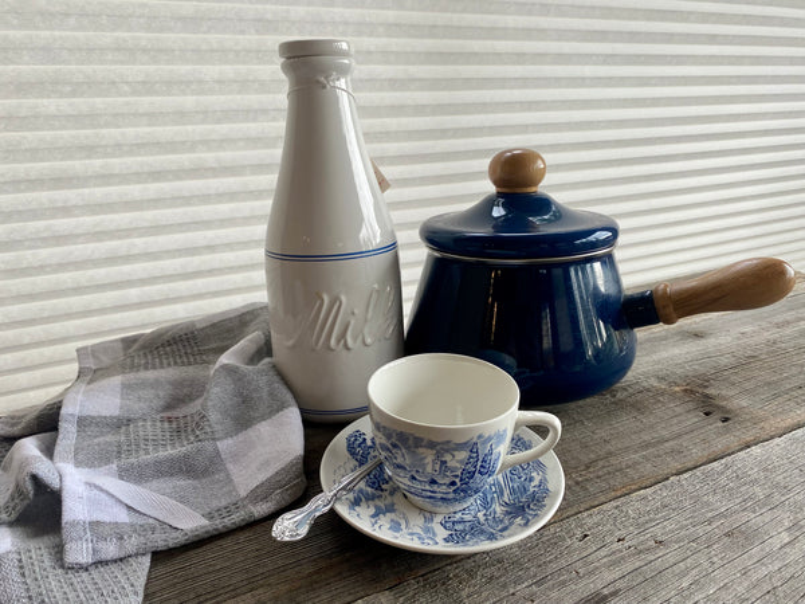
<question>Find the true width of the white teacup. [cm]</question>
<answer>9.5 cm</answer>
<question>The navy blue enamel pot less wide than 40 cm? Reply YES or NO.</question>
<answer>YES</answer>
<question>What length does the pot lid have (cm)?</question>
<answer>14.0 cm</answer>
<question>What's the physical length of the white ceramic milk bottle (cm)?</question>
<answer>27.3 cm</answer>
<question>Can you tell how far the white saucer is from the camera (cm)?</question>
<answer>46.9 cm</answer>
